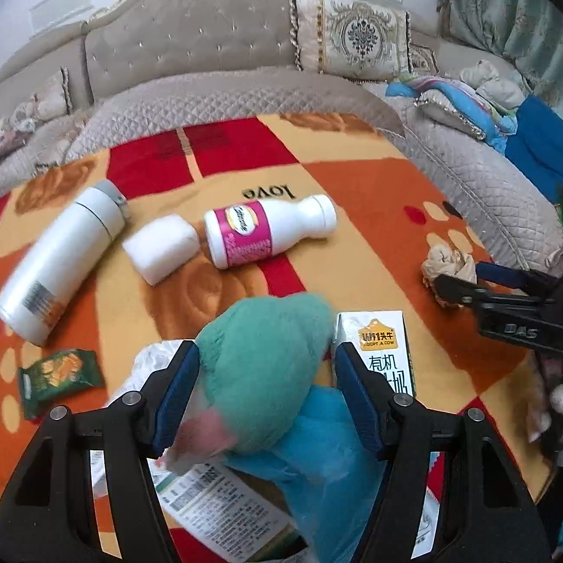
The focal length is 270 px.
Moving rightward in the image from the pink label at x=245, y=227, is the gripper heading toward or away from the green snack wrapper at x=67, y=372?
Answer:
away from
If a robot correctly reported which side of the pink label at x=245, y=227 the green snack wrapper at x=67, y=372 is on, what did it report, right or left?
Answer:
left
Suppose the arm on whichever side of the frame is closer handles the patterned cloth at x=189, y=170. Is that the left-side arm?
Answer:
yes
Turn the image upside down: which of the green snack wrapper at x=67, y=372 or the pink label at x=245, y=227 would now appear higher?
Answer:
the green snack wrapper
